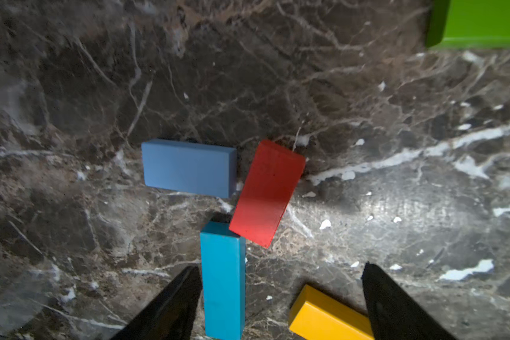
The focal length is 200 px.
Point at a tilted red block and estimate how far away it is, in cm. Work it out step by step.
Pixel: (267, 192)
Endpoints: (244, 238), (285, 147)
Size in pixels = √((285 − 244)² + (238 − 147)²) = 100 px
True size ≈ 6.4 cm
Depth = focal length × true size ÷ size in pixels = 200 × 6.4 ÷ 100 = 12.8 cm
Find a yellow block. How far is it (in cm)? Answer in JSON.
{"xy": [330, 320], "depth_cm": 14.0}
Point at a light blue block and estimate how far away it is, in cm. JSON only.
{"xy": [187, 168], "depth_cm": 12.8}
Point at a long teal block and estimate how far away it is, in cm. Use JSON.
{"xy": [223, 280], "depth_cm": 14.7}
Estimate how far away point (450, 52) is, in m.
0.102
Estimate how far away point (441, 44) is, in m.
0.093
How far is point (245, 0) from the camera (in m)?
0.113
